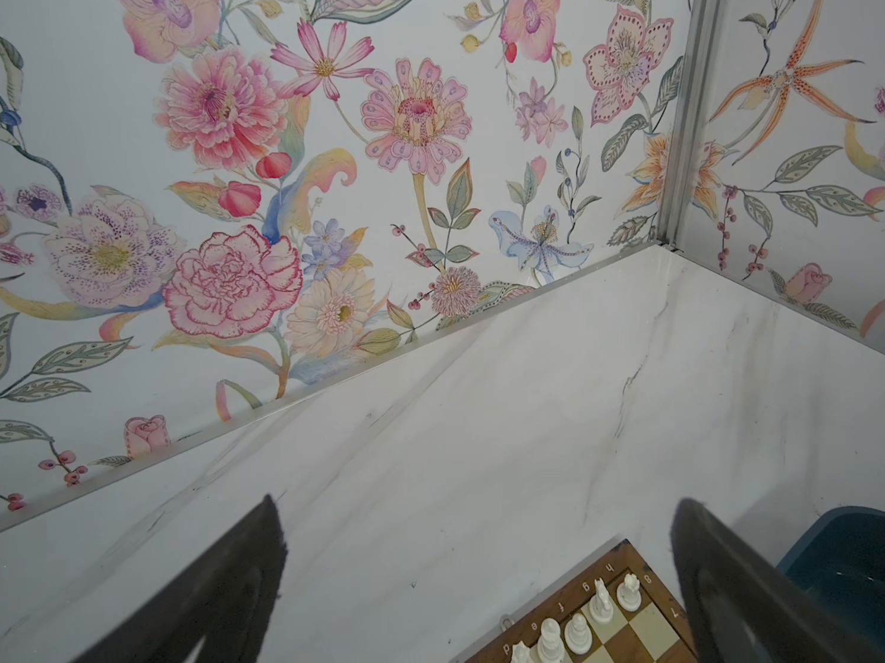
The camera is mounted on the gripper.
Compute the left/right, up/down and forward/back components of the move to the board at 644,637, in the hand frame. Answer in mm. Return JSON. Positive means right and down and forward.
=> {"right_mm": 126, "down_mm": 259, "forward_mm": 98}
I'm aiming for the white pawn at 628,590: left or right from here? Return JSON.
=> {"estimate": "right"}
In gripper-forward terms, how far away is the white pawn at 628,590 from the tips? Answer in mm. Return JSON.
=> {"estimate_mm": 122}
